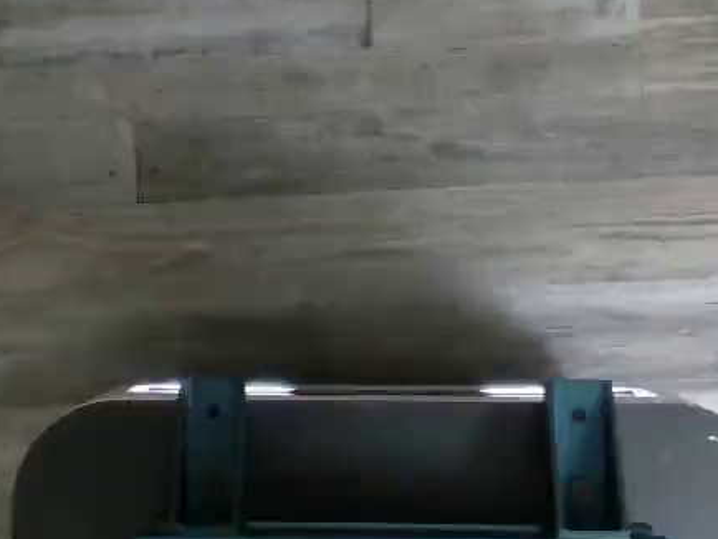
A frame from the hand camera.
**Question:** Which object, the point at (x=518, y=420) or the point at (x=305, y=300), has more distance to the camera?
a) the point at (x=518, y=420)
b) the point at (x=305, y=300)
**Answer:** b)

**Question:** Need depth of the point at (x=96, y=271) from the camera.
a) 98.6 centimetres
b) 376.4 centimetres
c) 240.8 centimetres
d) 154.1 centimetres
**Answer:** a)

**Question:** Who's farther from the camera here, the point at (x=583, y=495) or the point at (x=505, y=151)?
a) the point at (x=583, y=495)
b) the point at (x=505, y=151)
**Answer:** b)

**Question:** Estimate depth: the point at (x=258, y=316).
a) 98.7 centimetres
b) 277.7 centimetres
c) 165.5 centimetres
d) 58.8 centimetres
**Answer:** a)

**Question:** Estimate the camera's range to the point at (x=670, y=186).
a) 475.8 centimetres
b) 99.0 centimetres
c) 217.0 centimetres
**Answer:** b)

**Question:** Now find how far the point at (x=518, y=420) is from the point at (x=670, y=186).
a) 18.2 centimetres
b) 42.4 centimetres
c) 12.0 centimetres
d) 27.8 centimetres
**Answer:** b)

**Question:** What is the distance between the point at (x=258, y=316) and the point at (x=96, y=271), measured point to point?
a) 23.6 centimetres
b) 33.2 centimetres
c) 16.8 centimetres
**Answer:** c)

